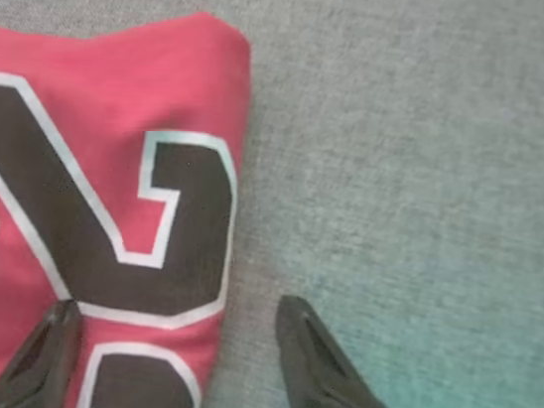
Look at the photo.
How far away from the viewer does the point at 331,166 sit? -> 117 mm
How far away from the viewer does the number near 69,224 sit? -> 95 mm
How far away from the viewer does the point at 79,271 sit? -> 94 mm
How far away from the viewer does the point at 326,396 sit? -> 79 mm
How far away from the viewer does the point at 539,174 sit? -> 117 mm
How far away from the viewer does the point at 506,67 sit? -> 130 mm
